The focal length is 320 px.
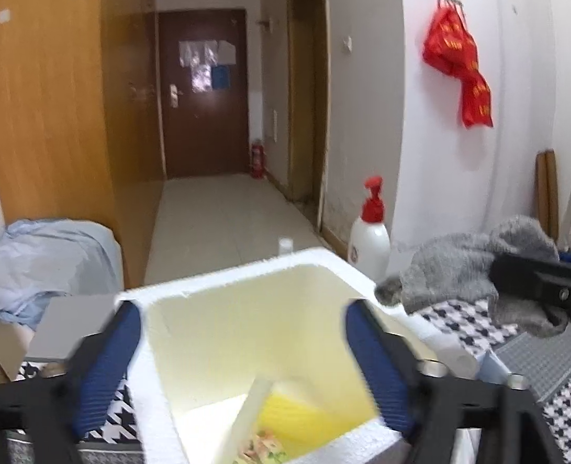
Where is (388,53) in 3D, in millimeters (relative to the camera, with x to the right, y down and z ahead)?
(518, -832, 1310)

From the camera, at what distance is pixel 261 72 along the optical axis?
3.47 metres

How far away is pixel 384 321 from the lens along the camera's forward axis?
0.661 feet

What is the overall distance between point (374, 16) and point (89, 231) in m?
1.67

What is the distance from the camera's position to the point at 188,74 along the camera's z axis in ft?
10.62

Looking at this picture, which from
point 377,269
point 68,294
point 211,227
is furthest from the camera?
point 211,227

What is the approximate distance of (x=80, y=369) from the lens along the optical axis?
0.07 m

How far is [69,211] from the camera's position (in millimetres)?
1161

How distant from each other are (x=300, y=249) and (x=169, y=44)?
9.017ft

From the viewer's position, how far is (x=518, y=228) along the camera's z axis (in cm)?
12.7

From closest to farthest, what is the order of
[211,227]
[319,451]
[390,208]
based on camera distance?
[319,451]
[390,208]
[211,227]

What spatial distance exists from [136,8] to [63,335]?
2.19 metres

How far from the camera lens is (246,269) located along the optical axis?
251 mm

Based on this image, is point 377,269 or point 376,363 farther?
point 377,269

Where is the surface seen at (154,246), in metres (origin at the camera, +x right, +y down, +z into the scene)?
(-0.929, 0.113, 2.159)

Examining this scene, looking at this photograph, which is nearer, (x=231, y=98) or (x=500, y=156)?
(x=500, y=156)

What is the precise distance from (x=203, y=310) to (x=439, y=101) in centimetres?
152.9

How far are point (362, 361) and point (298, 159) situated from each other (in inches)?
112.59

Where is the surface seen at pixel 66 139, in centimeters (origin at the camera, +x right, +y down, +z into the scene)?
(-87.3, -37.0, 103.8)

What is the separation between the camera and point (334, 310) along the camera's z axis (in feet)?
0.82

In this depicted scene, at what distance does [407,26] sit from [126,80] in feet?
4.80

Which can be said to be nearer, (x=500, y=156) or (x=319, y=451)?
(x=319, y=451)

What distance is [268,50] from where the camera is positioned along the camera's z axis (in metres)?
3.10
